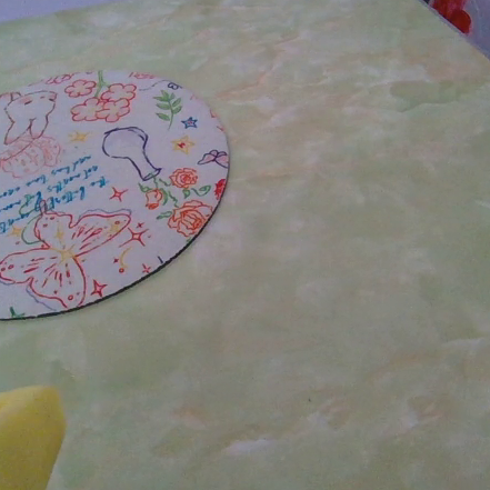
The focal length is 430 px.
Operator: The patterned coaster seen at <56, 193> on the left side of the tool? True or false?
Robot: true
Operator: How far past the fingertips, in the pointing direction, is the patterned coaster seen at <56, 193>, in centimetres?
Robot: Around 14cm to go.
